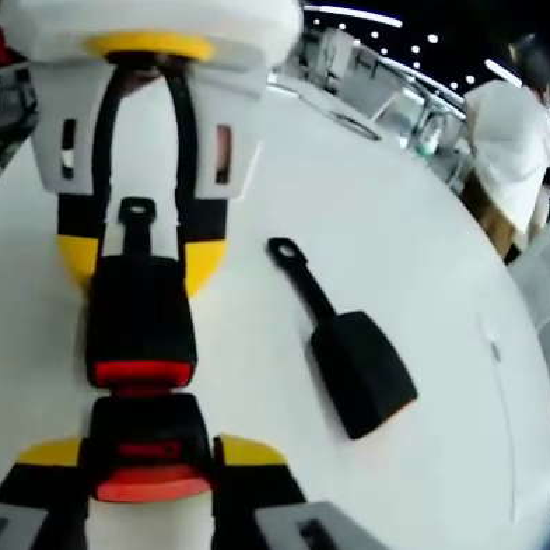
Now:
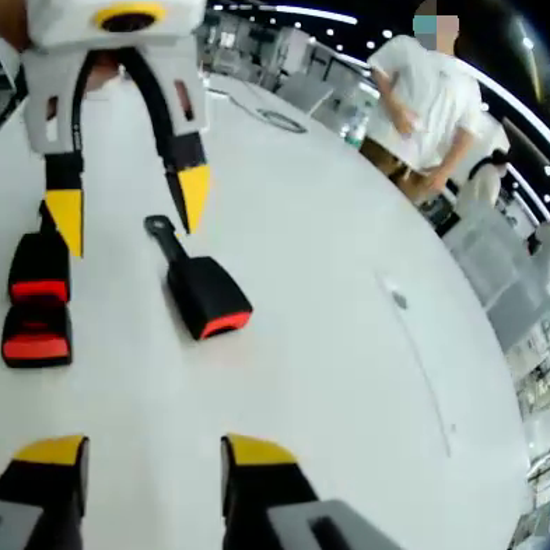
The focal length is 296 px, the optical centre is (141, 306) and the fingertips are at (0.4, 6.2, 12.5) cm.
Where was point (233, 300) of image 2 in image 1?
[400, 385]
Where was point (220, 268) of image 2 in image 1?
[378, 330]
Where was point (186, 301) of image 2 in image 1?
[347, 384]
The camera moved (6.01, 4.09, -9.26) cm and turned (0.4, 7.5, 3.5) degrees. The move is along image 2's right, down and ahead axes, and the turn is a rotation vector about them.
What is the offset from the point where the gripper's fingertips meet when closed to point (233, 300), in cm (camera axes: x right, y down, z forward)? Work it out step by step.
In image 1: (400, 385)
Lens distortion: too large to triangulate
Depth ≈ 22.5 cm
Right of the camera ≈ 7.2 cm
Down from the camera ≈ -0.5 cm
From the fingertips = (right, down, depth) − fingertips = (7.2, -0.5, 22.5) − (0.4, 6.2, 12.5) = (6.8, -6.7, 10.0) cm
Is that point where the fingertips would close? no
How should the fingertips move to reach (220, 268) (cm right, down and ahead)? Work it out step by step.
In image 1: (378, 330)
Lens distortion: too large to triangulate
Depth ≈ 24.7 cm
Right of the camera ≈ 6.8 cm
Down from the camera ≈ -3.3 cm
From the fingertips = (right, down, depth) − fingertips = (6.8, -3.3, 24.7) − (0.4, 6.2, 12.5) = (6.4, -9.5, 12.2) cm
Is that point where the fingertips would close? no
